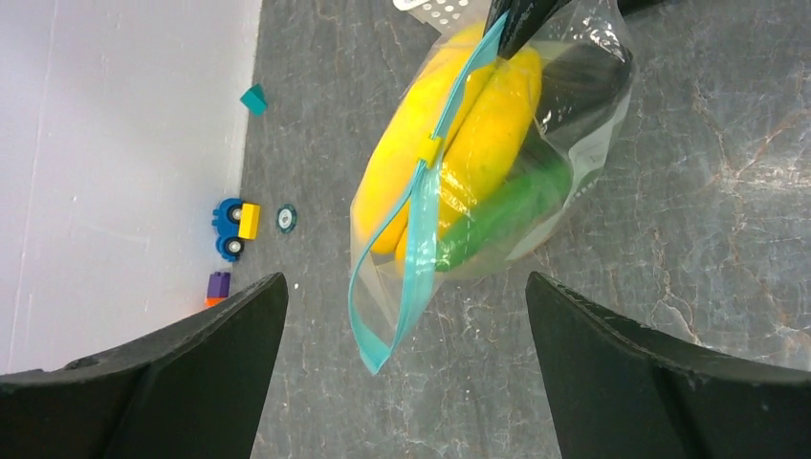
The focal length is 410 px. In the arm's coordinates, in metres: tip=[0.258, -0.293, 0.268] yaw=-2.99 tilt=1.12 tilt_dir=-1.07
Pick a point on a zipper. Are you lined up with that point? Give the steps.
Zipper: pixel (422, 239)
Where the gripper would land if lowered vertically: (580, 282)
Error right in the picture ≈ -0.011 m
Error up in the picture ≈ 0.019 m
Picture right, in the arm's axes = (cos(yaw), sin(yaw)) = (cos(-2.99), sin(-2.99)) = (-0.989, -0.151)
Picture up, in the arm's axes = (-sin(yaw), cos(yaw)) = (0.151, -0.989)
Move = error right · picture right + error up · picture up = -0.011 · (-0.989, -0.151) + 0.019 · (0.151, -0.989) = (0.014, -0.017) m
Target = tip + move = (0.258, -0.293) + (0.014, -0.017) = (0.272, -0.310) m
Distance to move = √(0.014² + (-0.017)²) = 0.022 m
Lined up (within 0.02 m)? 0.022 ≥ 0.02, so no
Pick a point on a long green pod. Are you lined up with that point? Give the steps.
Long green pod: pixel (498, 203)
Where the gripper would land if lowered vertically: (580, 282)
Error right in the picture ≈ 0.007 m (measured parallel to the ground, though from here the point appears left of the landing spot)
Error up in the picture ≈ 0.039 m
Picture right, in the arm's axes = (cos(yaw), sin(yaw)) = (cos(-2.99), sin(-2.99)) = (-0.989, -0.151)
Picture up, in the arm's axes = (-sin(yaw), cos(yaw)) = (0.151, -0.989)
Move = error right · picture right + error up · picture up = 0.007 · (-0.989, -0.151) + 0.039 · (0.151, -0.989) = (-0.001, -0.040) m
Target = tip + move = (0.258, -0.293) + (-0.001, -0.040) = (0.257, -0.333) m
Distance to move = √((-0.001)² + (-0.040)²) = 0.040 m
Lined up (within 0.02 m)? 0.040 ≥ 0.02, so no
